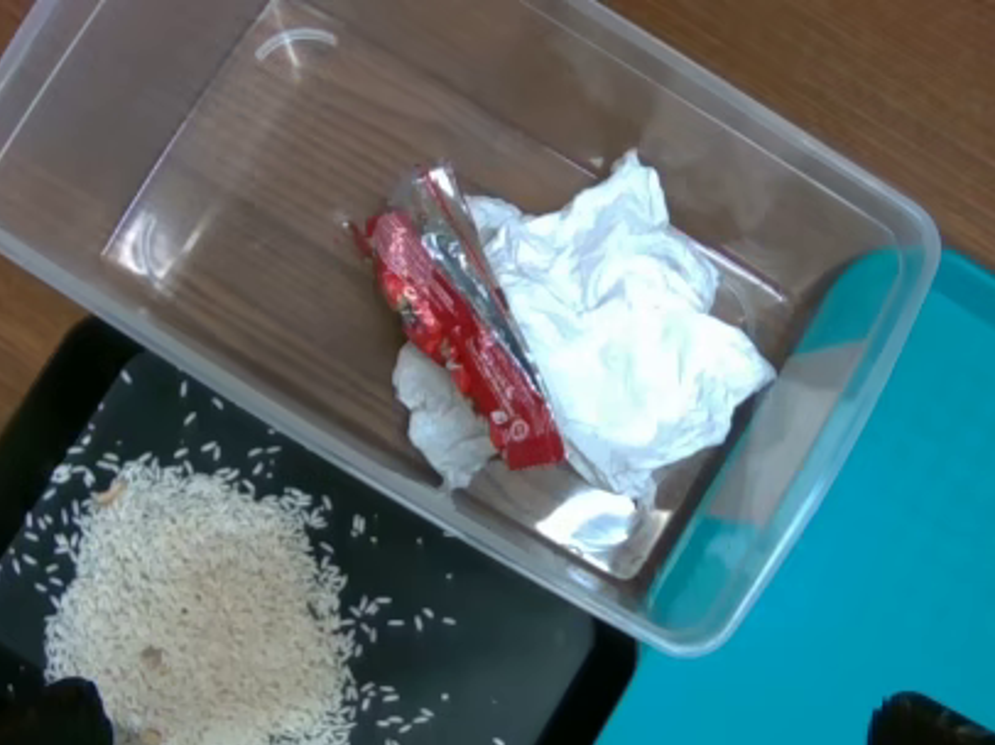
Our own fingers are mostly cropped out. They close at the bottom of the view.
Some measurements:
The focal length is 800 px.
The left-right offset of the black tray located at (530, 665) with respect to the end effector is 1.7 cm right.
For a straight-on approach to the red wrapper located at (417, 236), shift the end effector 3.1 cm left and 0.6 cm up.
Measured along the approach axis, the fingertips are short of the black tray located at (530, 665) by 21.1 cm.
